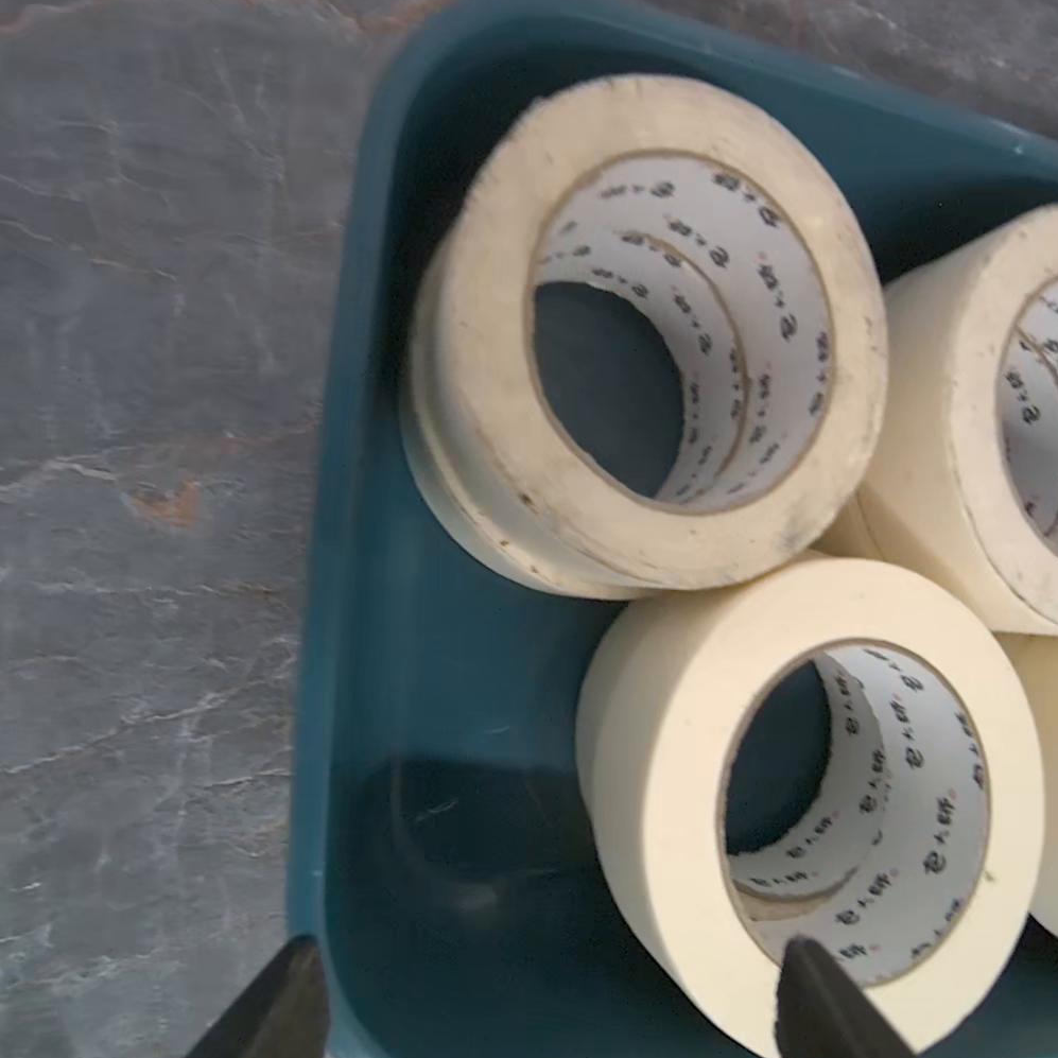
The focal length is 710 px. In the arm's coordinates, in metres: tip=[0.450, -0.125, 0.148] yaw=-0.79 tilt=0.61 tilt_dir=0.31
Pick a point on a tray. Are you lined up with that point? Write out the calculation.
Tray: at (345, 498)
Where the gripper would land if lowered straight down: (416, 776)
Error right in the image ≈ -0.024 m
Error up in the image ≈ 0.069 m
Image right, in the arm's axes = (cos(yaw), sin(yaw)) = (cos(-0.79), sin(-0.79)) = (0.704, -0.710)
Image up, in the arm's axes = (-sin(yaw), cos(yaw)) = (0.710, 0.704)
Move = error right × image right + error up × image up = -0.024 × (0.704, -0.710) + 0.069 × (0.710, 0.704) = (0.032, 0.066) m
Goal = tip + move = (0.450, -0.125) + (0.032, 0.066) = (0.482, -0.059) m
Distance to move = √(0.032² + 0.066²) = 0.073 m
Lined up (within 0.02 m)? 0.073 ≥ 0.02, so no
